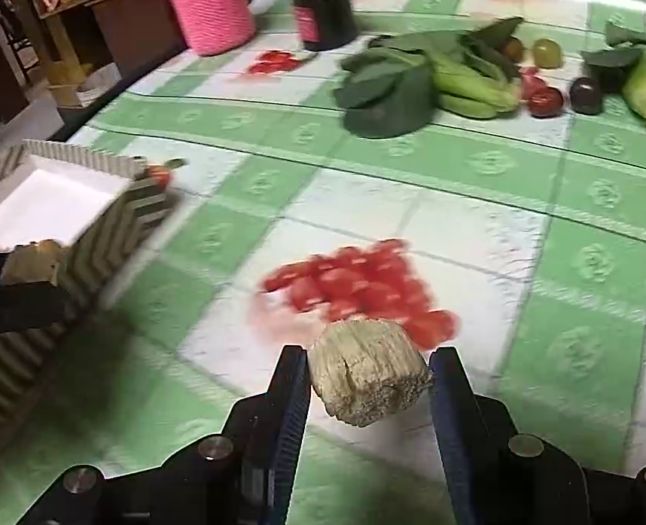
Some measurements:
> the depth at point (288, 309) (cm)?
It's 21.3 cm away.
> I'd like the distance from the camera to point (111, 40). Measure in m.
I'd say 1.484 m.
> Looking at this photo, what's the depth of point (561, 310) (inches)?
It's roughly 7.0 in from the lens.
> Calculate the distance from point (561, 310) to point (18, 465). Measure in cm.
It comes to 26.9 cm.
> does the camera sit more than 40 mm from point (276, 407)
Yes.
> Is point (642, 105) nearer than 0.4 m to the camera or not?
Yes.
